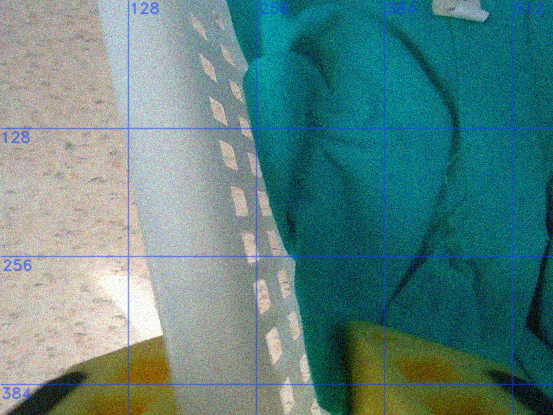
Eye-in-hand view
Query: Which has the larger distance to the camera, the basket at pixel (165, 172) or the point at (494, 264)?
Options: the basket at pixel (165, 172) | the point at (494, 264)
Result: the point at (494, 264)
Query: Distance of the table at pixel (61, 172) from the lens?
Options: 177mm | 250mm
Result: 177mm
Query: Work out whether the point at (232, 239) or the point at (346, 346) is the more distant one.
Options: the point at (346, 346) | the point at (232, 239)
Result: the point at (346, 346)
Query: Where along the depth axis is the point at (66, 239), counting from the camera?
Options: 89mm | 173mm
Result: 173mm
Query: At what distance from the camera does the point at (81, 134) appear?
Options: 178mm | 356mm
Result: 178mm
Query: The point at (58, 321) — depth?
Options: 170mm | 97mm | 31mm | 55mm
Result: 170mm
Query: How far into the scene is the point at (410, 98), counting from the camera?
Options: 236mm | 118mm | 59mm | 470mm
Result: 118mm
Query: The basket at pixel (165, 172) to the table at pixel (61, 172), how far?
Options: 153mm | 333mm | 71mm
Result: 153mm
